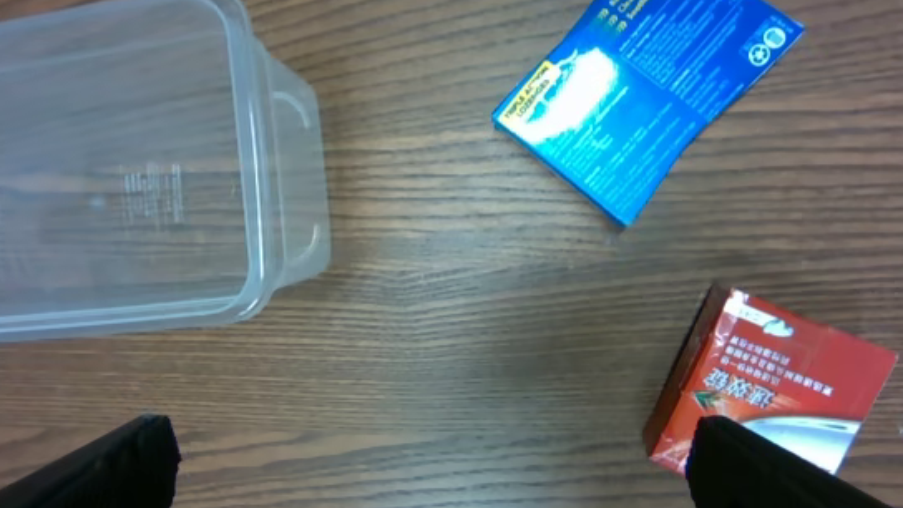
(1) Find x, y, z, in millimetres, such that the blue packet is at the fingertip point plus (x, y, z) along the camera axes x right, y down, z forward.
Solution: (112, -127, 140)
